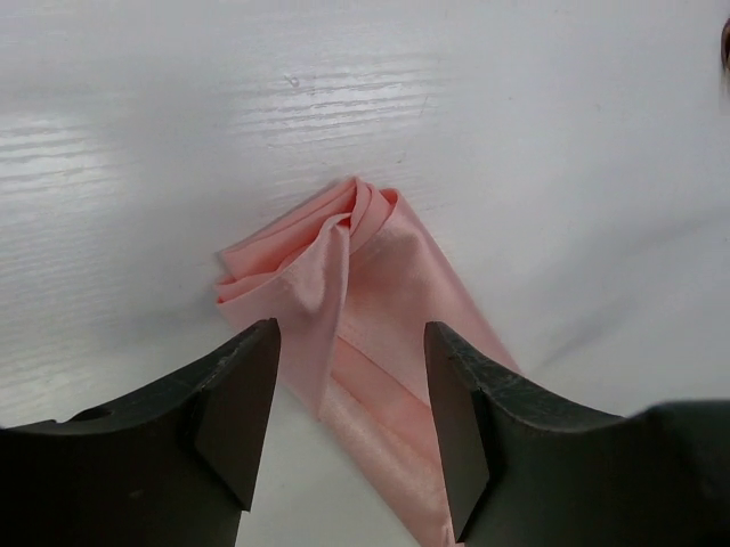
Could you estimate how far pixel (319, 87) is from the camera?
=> Around 177 mm
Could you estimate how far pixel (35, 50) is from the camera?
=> Around 138 mm
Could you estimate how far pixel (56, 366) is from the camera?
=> Around 163 mm
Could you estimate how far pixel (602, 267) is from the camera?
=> Around 276 mm
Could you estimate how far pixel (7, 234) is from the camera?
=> Around 147 mm
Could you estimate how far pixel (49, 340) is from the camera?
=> Around 160 mm
